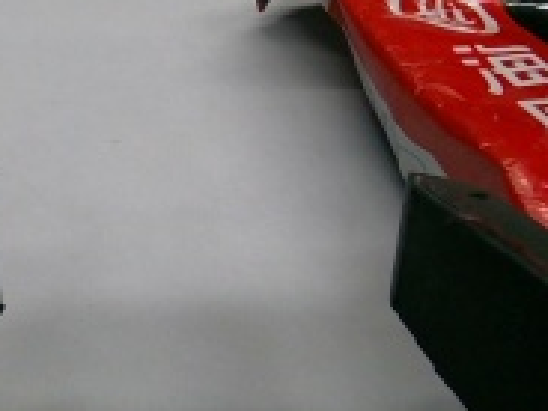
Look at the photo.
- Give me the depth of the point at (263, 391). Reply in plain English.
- Somewhere near 0.125m.
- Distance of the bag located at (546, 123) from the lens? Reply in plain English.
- Maybe 0.132m.
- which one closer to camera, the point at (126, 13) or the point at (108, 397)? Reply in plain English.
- That would be the point at (108, 397).
